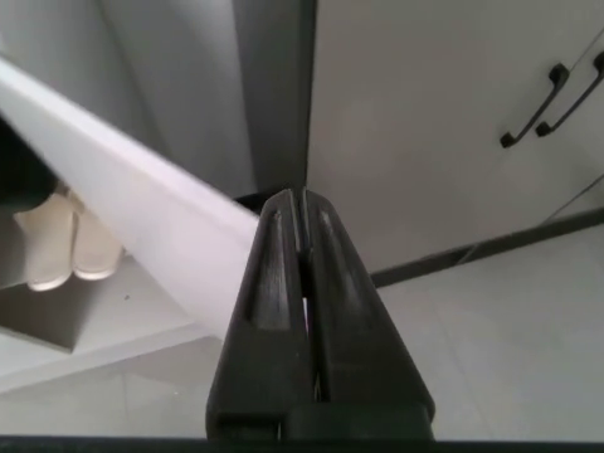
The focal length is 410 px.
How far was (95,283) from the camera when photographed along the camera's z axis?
0.852 m

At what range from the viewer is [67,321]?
81.6 centimetres

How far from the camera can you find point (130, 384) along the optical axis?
2.882ft

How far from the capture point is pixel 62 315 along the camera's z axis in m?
0.822

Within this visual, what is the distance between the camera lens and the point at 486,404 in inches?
36.20

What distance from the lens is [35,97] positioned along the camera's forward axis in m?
0.190

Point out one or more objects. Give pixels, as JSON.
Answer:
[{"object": "door", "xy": [121, 176]}]

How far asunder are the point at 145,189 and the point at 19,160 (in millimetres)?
324

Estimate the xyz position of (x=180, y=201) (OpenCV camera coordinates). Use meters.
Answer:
(-0.053, -0.011, 0.176)

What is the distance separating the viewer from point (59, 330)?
0.808 meters

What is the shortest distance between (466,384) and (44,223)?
90.5 cm

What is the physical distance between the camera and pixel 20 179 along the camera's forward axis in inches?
16.16

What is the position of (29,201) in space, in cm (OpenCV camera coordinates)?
(-28.9, -2.6, 41.1)

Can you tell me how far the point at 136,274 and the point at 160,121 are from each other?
13.05 inches

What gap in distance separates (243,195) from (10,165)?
2.191ft
